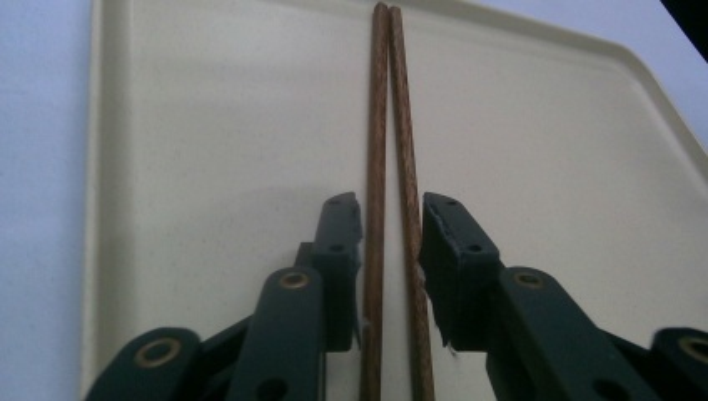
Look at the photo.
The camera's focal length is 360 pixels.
camera range gap the surface at <545, 269> over the surface at <226, 279> (mm) = 60
the surface at <283, 238> depth (from camera) (mm) = 121
how much farther the surface at <369, 20> is than the surface at <386, 319> (mm) = 62
sensor-to-surface at <560, 29> distance (mm) = 256
estimated depth of the surface at <635, 269> (mm) = 197
